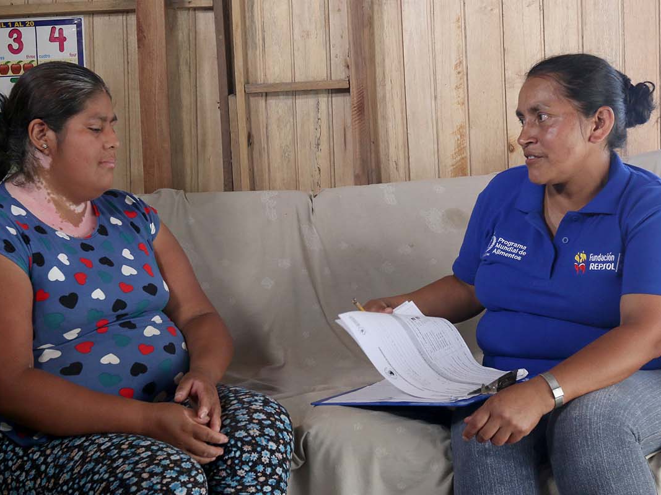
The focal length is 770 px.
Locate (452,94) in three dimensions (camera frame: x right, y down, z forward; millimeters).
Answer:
(406, -509, 2568)

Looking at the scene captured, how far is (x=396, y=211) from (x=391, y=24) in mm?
759

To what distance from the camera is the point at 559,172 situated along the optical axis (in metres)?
1.47

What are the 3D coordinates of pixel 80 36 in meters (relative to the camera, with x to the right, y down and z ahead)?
(-0.87, -0.73, 2.63)

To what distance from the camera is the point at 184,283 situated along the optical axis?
1653 mm

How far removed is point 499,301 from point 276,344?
2.50ft

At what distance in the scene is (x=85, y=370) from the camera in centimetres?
134

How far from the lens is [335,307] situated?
83.2 inches

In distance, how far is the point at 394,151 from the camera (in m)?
2.60

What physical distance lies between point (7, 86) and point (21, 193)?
4.64 ft

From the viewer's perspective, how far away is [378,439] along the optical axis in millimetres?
1414

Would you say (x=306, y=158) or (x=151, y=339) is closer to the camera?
(x=151, y=339)

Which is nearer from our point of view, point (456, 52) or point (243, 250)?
point (243, 250)

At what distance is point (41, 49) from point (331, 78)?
1.01 metres

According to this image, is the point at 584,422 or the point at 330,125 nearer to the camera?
the point at 584,422

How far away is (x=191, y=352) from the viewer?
1.52 meters

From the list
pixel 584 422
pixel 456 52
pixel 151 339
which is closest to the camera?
pixel 584 422

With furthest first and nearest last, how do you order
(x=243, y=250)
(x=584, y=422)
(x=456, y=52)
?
(x=456, y=52), (x=243, y=250), (x=584, y=422)

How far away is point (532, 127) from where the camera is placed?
1.49m

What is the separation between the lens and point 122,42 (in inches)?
104

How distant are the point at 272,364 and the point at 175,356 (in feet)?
2.01

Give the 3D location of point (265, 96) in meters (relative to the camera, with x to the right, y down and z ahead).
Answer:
(-0.22, -0.52, 2.64)

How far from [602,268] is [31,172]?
1.08 meters
